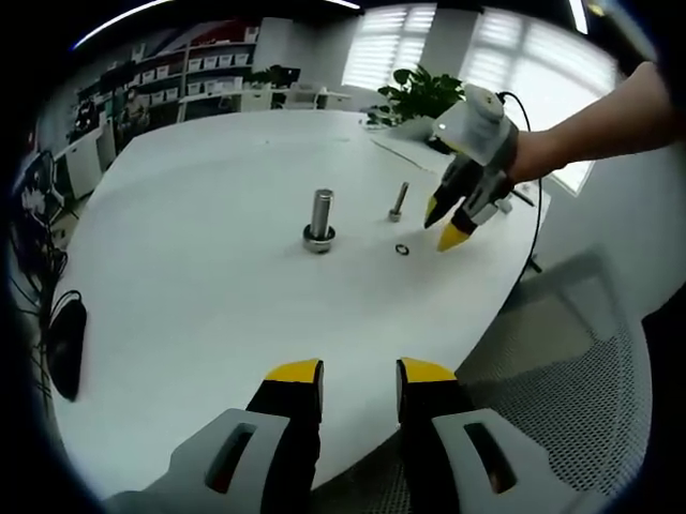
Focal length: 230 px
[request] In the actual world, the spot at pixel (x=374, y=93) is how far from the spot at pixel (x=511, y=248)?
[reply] 444.4 cm
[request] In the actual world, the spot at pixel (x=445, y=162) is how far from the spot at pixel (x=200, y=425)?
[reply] 89.2 cm
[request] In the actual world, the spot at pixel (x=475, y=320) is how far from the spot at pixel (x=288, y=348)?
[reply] 20.1 cm
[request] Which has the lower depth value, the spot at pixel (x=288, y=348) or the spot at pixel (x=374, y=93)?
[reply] the spot at pixel (x=288, y=348)
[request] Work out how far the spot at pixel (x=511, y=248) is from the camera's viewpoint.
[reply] 37.4 cm
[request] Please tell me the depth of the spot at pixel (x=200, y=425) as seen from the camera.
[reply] 10.2 cm
